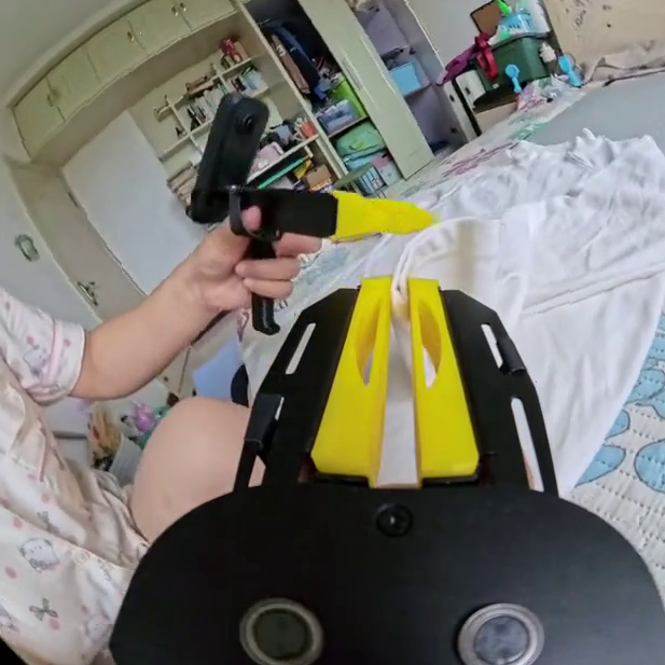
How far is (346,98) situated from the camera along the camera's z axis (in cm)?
281.4

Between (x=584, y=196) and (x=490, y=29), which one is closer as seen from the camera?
(x=584, y=196)

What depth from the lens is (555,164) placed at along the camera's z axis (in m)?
0.513

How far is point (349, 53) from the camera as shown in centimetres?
250.1

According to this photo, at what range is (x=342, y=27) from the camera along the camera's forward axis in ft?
7.695

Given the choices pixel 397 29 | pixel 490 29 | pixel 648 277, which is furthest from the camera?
pixel 397 29

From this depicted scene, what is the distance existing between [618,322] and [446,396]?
0.979 feet

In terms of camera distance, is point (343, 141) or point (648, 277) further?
point (343, 141)

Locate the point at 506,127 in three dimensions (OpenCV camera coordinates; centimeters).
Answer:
(87.8, -107.5, 117.9)

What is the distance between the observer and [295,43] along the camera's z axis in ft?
7.912

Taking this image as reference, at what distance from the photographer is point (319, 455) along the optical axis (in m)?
0.068

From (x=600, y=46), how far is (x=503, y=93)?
981 millimetres

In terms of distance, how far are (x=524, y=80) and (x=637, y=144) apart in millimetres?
2328

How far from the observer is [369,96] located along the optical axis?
2.765m

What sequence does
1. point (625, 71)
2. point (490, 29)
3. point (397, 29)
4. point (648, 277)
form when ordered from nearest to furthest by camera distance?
point (648, 277) → point (625, 71) → point (490, 29) → point (397, 29)

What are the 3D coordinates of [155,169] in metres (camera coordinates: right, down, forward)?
(-2.308, -1.880, 3.186)

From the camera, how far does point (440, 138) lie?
3361 millimetres

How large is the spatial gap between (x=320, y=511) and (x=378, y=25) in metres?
4.516

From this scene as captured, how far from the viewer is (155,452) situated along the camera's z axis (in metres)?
0.367

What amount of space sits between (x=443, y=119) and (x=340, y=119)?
1.455 meters

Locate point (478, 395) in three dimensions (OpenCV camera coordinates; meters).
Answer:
(0.036, 0.017, 0.070)

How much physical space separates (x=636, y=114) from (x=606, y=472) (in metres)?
1.050

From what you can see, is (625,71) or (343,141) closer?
(625,71)
